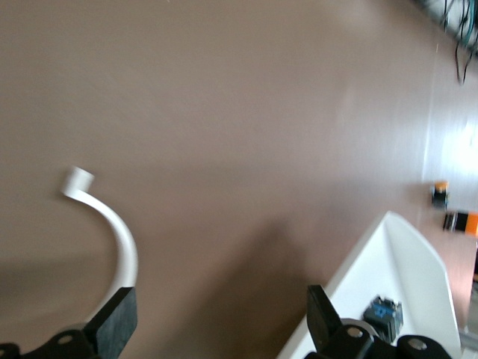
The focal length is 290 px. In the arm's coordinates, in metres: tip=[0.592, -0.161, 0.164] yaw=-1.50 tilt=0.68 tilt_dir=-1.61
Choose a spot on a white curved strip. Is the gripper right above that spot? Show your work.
White curved strip: at (78, 181)
Spot straight below the gripper: (127, 225)
Error right in the picture ≈ -0.041 m
Error up in the picture ≈ 0.052 m
Picture right, in the arm's axes = (cos(yaw), sin(yaw)) = (cos(-1.50), sin(-1.50)) = (0.071, -0.997)
Picture up, in the arm's axes = (-sin(yaw), cos(yaw)) = (0.997, 0.071)
Move = error right × picture right + error up × picture up = -0.041 × (0.071, -0.997) + 0.052 × (0.997, 0.071) = (0.049, 0.045) m
New position = tip + move = (0.592, -0.161) + (0.049, 0.045) = (0.641, -0.116) m
Distance to move = √(0.049² + 0.045²) = 0.067 m
Lined up (within 0.02 m)? 0.067 ≥ 0.02, so no
